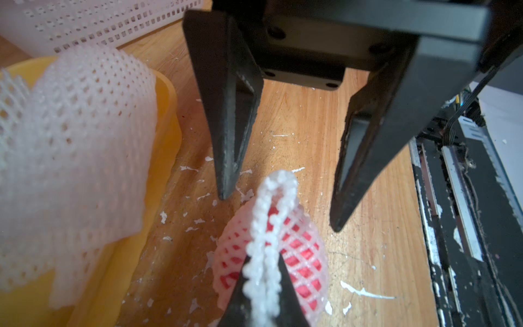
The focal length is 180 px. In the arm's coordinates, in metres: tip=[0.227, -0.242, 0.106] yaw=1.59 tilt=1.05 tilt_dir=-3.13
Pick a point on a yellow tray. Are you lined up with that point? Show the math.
Yellow tray: at (95, 316)
Spot straight below the gripper: (264, 261)
Error right in the image ≈ -0.110 m
Error up in the image ≈ -0.025 m
Image right, in the arm's axes = (cos(yaw), sin(yaw)) = (cos(1.59), sin(1.59)) = (-0.019, 1.000)
Image up, in the arm's axes = (-sin(yaw), cos(yaw)) = (-1.000, -0.019)
Move = error right · image right + error up · image up = -0.110 · (-0.019, 1.000) + (-0.025) · (-1.000, -0.019) = (0.027, -0.110) m
Goal = tip + move = (0.227, -0.242) + (0.027, -0.110) = (0.254, -0.352) m
Distance to move = √(0.027² + (-0.110)²) = 0.113 m
Lined up (within 0.02 m)? 0.113 ≥ 0.02, so no
